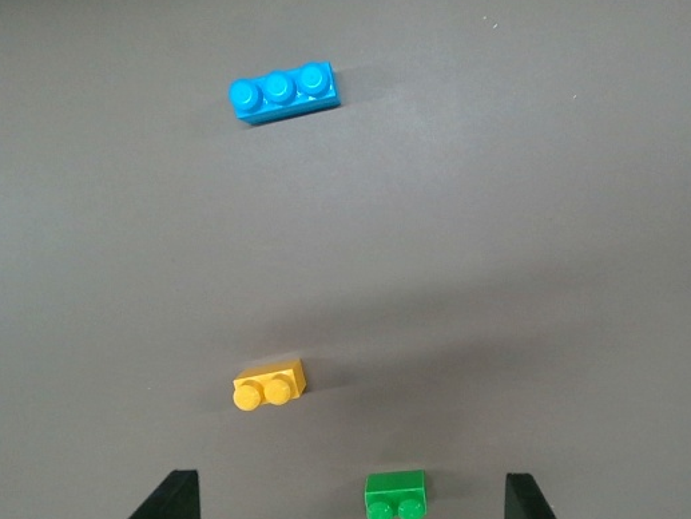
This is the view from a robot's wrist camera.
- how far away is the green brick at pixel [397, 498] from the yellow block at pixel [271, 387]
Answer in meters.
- 0.175m
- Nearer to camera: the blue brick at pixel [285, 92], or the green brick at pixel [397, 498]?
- The blue brick
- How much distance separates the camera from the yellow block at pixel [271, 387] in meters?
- 0.500m
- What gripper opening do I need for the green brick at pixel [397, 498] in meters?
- 0.065m
